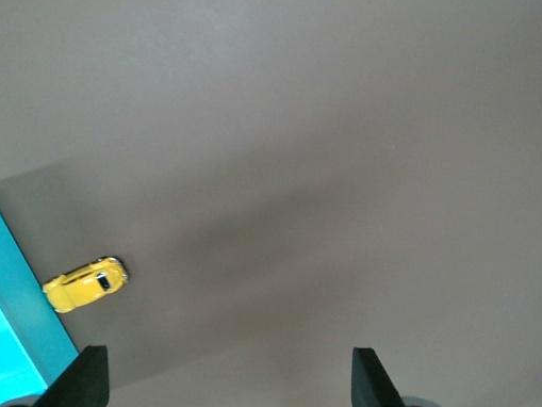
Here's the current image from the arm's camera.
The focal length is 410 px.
Prompt: Is it the point at (61,109) or the point at (460,195) that's farther from the camera?
Response: point at (460,195)

Prompt: What is the distance between the camera and the point at (411,212)? (in inches) No need to be exact. Number only.
Response: 22

Prompt: What depth does the camera see the point at (230,380) at? (in inches) No need to be exact. Number only.
Response: 24

Prompt: How far away does the point at (227,225) sit from the point where this was shot? (in inches) No need to be exact. Number only.
Response: 21

